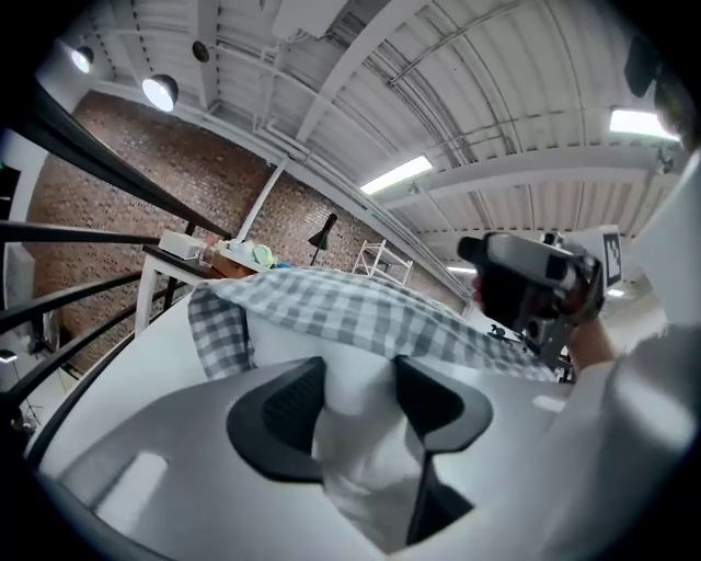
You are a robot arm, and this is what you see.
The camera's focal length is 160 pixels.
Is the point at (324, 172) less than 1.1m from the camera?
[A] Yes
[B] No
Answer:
[B] No
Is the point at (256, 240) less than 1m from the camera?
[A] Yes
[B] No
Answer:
[B] No
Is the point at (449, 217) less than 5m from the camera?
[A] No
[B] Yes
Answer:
[B] Yes
